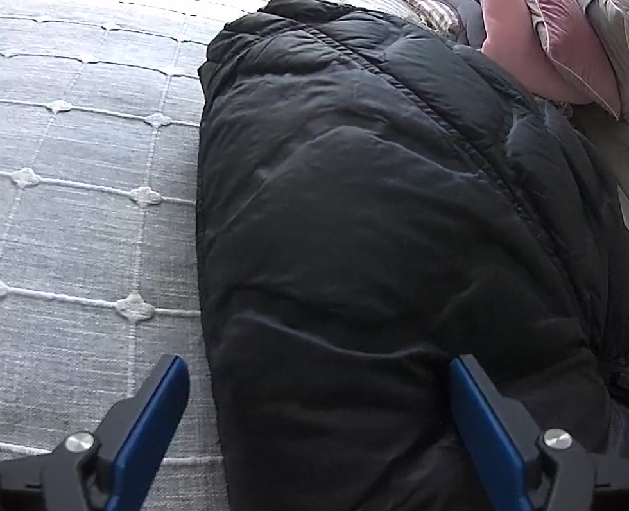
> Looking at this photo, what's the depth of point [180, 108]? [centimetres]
25.7 centimetres
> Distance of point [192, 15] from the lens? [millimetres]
356 millimetres
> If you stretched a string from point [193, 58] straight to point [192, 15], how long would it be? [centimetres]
10.3 centimetres
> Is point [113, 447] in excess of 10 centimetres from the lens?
no
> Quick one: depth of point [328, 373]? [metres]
0.105 metres
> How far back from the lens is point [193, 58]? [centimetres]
30.5 centimetres
